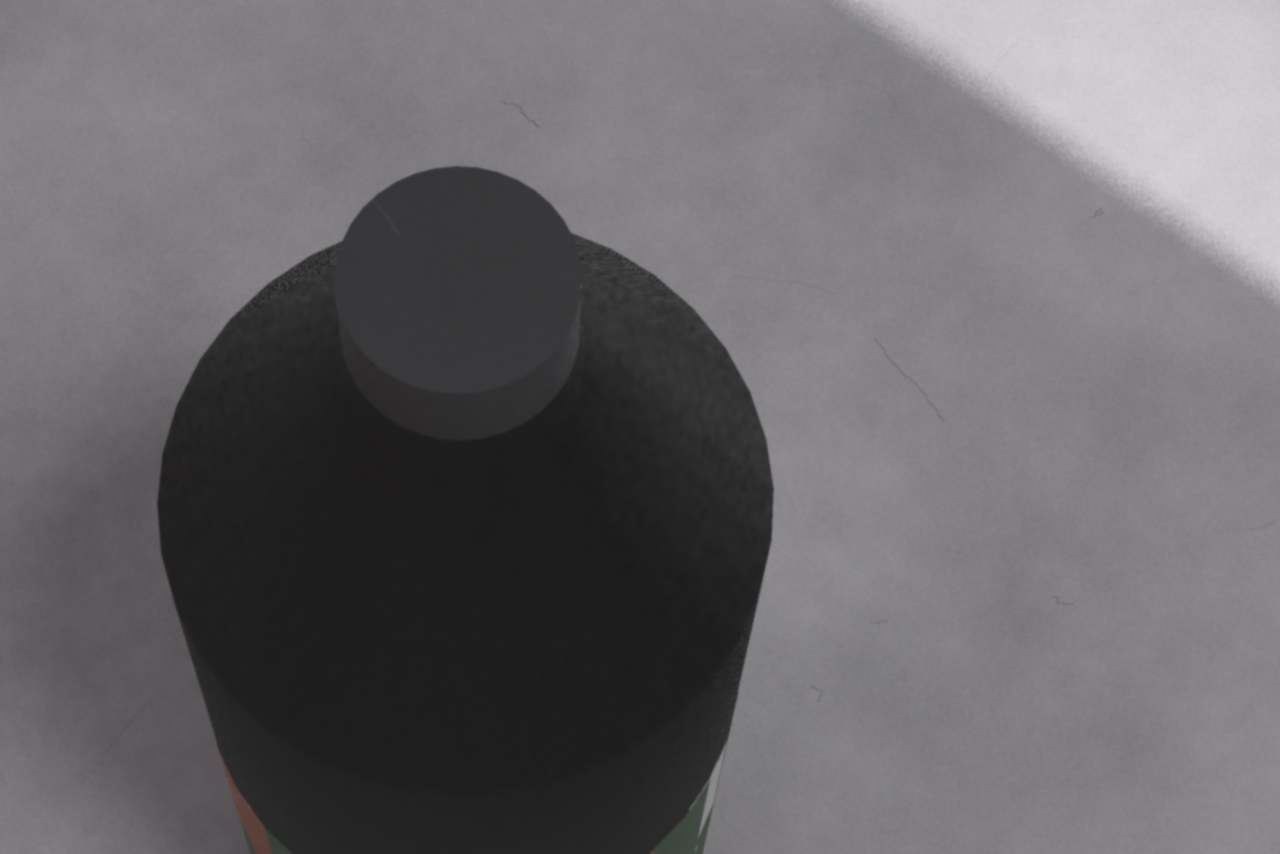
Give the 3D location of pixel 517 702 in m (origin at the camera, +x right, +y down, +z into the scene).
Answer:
(-0.017, 0.037, 0.455)

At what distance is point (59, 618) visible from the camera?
71.5 centimetres

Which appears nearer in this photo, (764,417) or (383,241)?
(383,241)

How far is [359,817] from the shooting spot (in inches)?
19.22

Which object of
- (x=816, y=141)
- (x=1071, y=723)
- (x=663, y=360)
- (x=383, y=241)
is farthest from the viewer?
(x=816, y=141)

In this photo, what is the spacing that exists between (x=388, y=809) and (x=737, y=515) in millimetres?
65

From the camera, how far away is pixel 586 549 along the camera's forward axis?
0.443 metres

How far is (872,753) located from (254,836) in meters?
0.182

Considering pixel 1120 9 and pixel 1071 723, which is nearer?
pixel 1071 723

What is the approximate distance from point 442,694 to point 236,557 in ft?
0.112

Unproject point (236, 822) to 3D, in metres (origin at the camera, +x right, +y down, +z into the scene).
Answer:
(-0.084, 0.082, 0.701)

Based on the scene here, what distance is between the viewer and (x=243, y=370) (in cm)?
46.3

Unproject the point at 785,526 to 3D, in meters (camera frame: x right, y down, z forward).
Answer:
(0.031, 0.021, 0.728)

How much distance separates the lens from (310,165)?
755 mm

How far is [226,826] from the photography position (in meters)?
0.700

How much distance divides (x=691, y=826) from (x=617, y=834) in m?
0.052

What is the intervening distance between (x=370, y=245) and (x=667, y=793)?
0.135 m

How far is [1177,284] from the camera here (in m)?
0.752

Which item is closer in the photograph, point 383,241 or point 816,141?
point 383,241

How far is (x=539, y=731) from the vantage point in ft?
1.508

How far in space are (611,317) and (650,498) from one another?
0.081ft

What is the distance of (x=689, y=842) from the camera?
57.6 cm

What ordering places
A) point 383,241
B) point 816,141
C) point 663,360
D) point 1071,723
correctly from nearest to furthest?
point 383,241, point 663,360, point 1071,723, point 816,141
